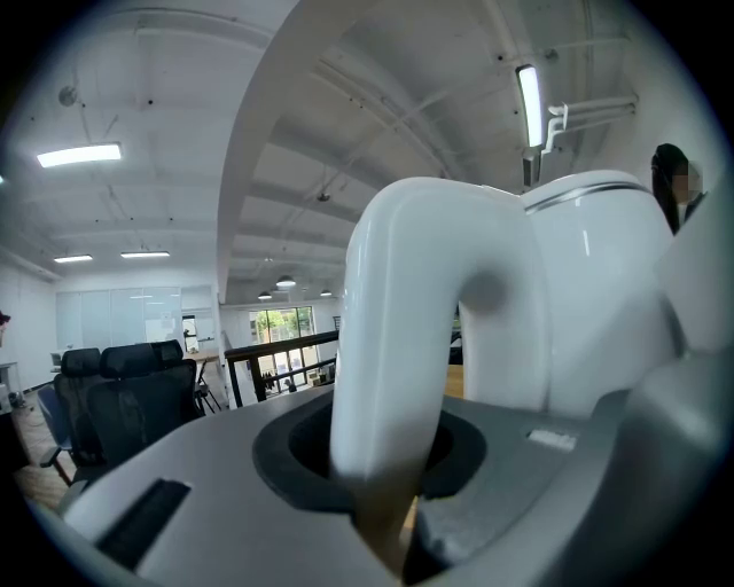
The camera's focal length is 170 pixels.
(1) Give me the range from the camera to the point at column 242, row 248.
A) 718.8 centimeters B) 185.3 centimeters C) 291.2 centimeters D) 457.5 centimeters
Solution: D)
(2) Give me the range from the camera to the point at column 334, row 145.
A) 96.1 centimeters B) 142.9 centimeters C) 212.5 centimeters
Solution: C)
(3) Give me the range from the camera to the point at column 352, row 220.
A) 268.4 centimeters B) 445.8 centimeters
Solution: B)
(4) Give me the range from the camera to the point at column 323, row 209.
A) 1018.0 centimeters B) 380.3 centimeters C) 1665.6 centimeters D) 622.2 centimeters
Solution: B)
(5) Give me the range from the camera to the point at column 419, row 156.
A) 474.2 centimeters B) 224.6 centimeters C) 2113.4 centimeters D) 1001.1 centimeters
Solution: B)
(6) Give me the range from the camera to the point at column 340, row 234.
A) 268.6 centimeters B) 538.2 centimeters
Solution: B)
